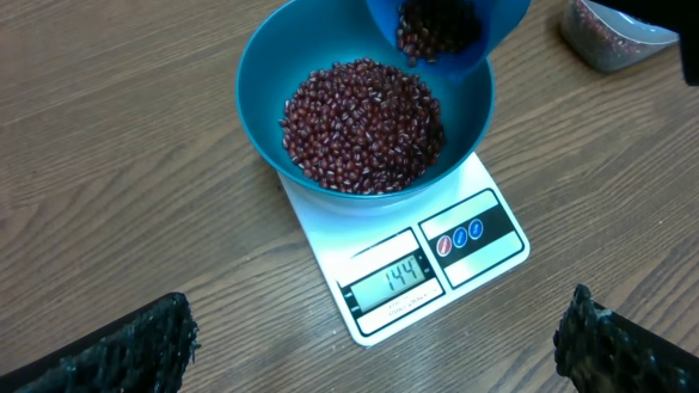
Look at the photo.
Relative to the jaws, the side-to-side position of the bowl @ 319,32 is 5 cm to the left.
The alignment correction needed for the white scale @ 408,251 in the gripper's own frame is 2 cm to the right and 10 cm down.
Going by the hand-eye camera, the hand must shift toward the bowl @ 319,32 up.
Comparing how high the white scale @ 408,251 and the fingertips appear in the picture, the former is higher.
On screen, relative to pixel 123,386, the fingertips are higher.
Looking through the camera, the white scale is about 29 cm away.
